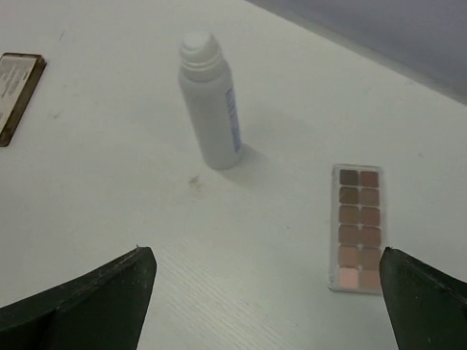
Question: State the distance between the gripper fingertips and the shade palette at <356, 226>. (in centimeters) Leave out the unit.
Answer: 23.9

